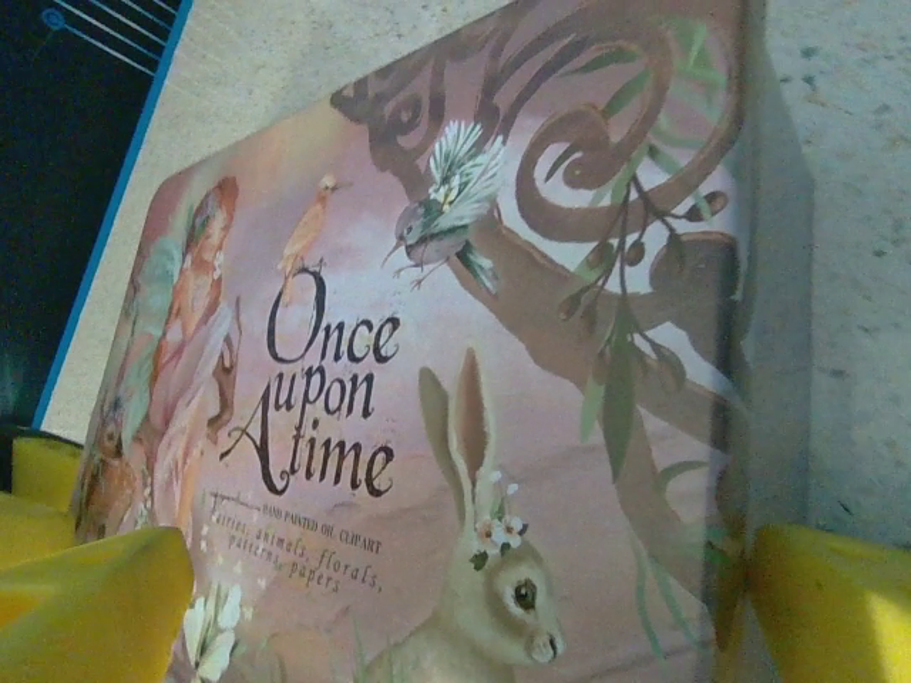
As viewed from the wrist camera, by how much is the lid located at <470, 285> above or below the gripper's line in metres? up: 0.03 m
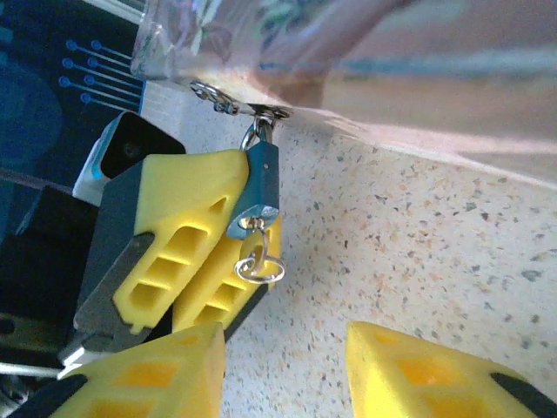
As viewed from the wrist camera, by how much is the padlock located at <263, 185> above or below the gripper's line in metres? up: 0.04 m
